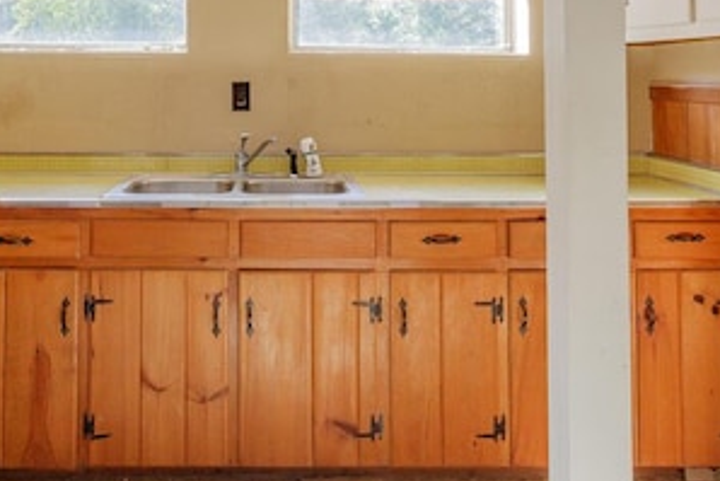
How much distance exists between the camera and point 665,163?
11.3 ft

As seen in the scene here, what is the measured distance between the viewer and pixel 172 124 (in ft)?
11.2

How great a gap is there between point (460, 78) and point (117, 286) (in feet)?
5.16

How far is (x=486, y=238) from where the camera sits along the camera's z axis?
2.85 meters

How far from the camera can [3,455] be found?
8.87 feet

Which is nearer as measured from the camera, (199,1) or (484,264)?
(484,264)

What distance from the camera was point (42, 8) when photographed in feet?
11.1

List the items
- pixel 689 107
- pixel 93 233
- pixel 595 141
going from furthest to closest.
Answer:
pixel 689 107 → pixel 93 233 → pixel 595 141

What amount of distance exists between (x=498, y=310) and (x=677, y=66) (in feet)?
4.03

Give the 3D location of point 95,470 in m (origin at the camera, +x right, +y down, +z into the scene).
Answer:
(-0.83, 0.72, 2.77)

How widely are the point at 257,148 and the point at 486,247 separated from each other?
1.04m

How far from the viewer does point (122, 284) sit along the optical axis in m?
2.74

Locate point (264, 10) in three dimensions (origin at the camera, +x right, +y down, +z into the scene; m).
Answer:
(-0.37, -0.87, 3.43)

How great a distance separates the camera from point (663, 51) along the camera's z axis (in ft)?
11.5

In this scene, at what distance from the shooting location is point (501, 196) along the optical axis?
2.90m

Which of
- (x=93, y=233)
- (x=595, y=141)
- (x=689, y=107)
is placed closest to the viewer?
(x=595, y=141)

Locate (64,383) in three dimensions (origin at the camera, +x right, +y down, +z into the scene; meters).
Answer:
(-0.91, 0.44, 2.73)

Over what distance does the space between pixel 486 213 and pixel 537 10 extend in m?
1.09

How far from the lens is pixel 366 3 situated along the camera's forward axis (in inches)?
138

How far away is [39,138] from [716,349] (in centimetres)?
246

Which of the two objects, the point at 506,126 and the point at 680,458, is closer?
the point at 680,458

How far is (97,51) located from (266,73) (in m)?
0.65
